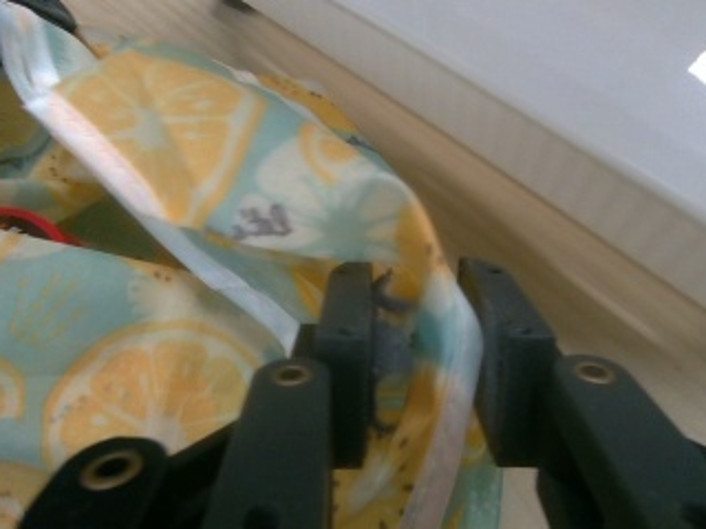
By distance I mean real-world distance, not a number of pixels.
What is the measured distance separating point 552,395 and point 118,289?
10.6 centimetres

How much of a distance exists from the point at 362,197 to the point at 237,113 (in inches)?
1.79

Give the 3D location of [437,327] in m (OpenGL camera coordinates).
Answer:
(0.015, -0.011, -0.087)

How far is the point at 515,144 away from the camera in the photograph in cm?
16.0

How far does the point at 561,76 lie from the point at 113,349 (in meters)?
0.214

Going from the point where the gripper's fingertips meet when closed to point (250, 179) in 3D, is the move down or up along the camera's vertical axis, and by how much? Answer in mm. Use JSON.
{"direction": "up", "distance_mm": 26}

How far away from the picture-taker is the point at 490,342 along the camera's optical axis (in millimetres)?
80

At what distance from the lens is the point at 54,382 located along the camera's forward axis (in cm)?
11.4

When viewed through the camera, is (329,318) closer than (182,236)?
Yes

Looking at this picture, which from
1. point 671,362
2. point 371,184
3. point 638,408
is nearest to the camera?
point 638,408

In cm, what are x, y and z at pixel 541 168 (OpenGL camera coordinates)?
(6.4, 3.2, -15.9)

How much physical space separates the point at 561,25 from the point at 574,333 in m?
0.156

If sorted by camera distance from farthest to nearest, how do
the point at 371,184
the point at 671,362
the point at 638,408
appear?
1. the point at 671,362
2. the point at 371,184
3. the point at 638,408

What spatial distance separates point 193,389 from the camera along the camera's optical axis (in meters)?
0.118

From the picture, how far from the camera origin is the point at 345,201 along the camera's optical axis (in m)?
0.106

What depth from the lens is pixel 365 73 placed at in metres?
0.198

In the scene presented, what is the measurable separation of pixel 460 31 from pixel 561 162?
0.412ft

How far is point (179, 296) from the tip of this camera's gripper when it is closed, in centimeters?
6.1

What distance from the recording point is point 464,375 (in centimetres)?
8.1

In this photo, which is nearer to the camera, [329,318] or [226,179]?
[329,318]

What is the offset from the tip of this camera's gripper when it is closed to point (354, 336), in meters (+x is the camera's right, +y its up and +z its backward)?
(-0.013, -0.005, 0.036)

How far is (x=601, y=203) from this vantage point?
151mm

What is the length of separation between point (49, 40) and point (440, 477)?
0.509ft

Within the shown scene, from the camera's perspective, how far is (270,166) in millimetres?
115

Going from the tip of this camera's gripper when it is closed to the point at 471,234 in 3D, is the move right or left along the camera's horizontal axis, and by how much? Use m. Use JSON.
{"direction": "right", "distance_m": 0.037}

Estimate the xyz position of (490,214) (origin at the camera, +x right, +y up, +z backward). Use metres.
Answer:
(0.060, 0.021, -0.205)
